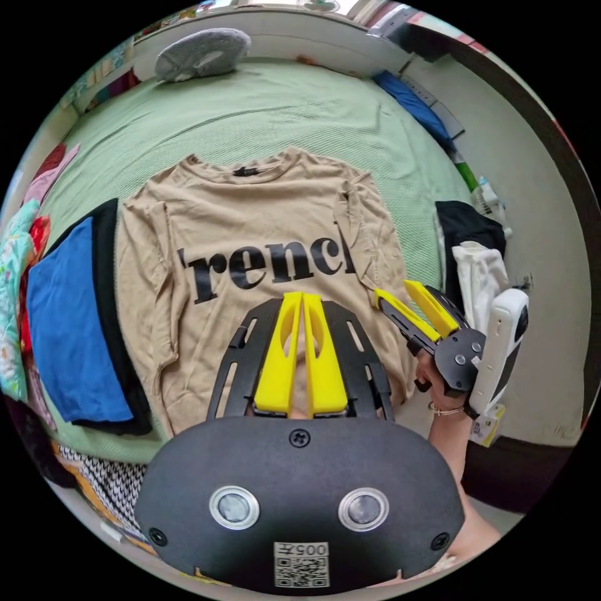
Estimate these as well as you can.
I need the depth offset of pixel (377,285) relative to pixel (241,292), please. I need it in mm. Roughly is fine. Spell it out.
Fifty millimetres.
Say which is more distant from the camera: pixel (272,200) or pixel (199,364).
Pixel (272,200).
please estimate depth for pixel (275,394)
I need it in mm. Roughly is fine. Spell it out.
Sixty-five millimetres.
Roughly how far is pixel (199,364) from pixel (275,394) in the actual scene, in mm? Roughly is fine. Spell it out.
Two hundred twenty-two millimetres.
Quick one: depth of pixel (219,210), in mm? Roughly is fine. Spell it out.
Two hundred thirty-nine millimetres.
